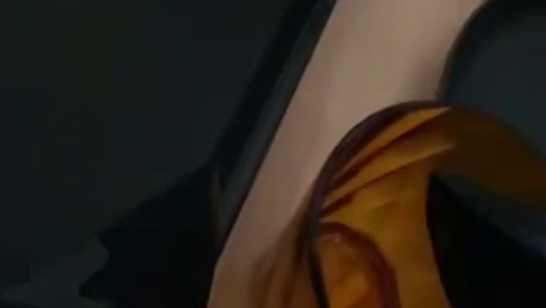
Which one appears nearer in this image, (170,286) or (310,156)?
(170,286)

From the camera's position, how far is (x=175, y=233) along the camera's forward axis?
77 millimetres

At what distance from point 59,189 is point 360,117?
0.491ft

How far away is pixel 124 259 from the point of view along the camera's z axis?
6.9 centimetres

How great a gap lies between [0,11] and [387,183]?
0.633ft

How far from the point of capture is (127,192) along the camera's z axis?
24.0 centimetres

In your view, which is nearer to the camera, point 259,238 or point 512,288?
point 512,288

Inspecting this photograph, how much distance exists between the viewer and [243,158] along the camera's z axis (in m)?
0.26

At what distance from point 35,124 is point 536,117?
269 millimetres

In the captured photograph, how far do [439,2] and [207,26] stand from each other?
15.0 cm

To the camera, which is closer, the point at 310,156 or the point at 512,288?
the point at 512,288

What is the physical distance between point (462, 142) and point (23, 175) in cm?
17.2

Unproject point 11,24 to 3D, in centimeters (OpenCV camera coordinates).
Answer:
(-12.0, -5.9, 25.0)

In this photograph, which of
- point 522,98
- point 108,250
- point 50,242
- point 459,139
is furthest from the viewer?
point 522,98

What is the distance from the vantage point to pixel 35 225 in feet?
0.74

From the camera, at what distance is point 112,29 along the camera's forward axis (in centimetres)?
26.3

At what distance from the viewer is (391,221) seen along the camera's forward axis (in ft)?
0.59

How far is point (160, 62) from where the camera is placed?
0.26 metres

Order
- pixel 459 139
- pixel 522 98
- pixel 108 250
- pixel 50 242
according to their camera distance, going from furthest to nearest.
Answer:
1. pixel 522 98
2. pixel 50 242
3. pixel 459 139
4. pixel 108 250

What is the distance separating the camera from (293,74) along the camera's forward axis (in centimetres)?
27.7

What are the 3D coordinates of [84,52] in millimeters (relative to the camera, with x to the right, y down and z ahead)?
(-87, -48, 255)

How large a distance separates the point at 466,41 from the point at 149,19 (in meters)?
0.17

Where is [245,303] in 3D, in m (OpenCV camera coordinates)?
(-0.011, 0.062, 0.240)
